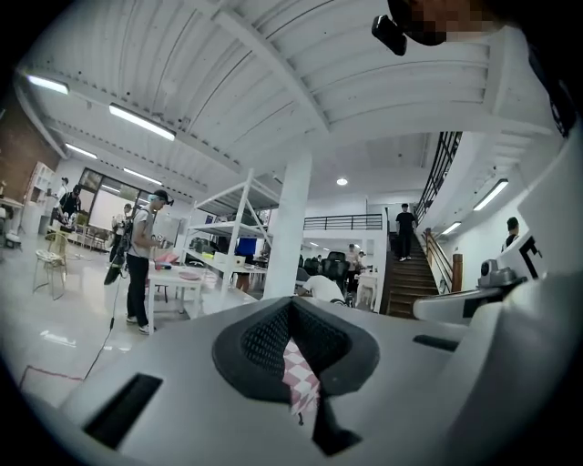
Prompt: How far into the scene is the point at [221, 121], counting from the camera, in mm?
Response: 1557

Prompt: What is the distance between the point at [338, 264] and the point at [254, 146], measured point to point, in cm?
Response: 246.8

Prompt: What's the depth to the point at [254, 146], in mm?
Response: 2062

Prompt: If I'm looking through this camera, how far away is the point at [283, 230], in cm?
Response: 141.0

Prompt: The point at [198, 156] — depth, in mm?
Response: 2372

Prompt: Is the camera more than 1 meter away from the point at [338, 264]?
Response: Yes

